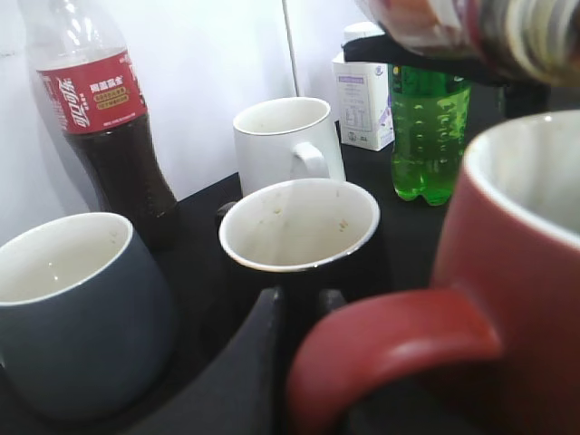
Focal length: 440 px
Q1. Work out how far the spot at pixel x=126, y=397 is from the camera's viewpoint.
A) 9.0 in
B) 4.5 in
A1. A

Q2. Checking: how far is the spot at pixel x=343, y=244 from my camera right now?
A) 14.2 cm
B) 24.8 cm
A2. B

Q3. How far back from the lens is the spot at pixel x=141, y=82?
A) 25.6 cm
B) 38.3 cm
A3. B

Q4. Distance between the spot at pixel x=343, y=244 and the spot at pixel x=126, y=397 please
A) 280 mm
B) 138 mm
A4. B

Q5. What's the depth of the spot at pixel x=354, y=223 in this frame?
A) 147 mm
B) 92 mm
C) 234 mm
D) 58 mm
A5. C

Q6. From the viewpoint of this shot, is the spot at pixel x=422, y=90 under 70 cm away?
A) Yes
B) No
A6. A

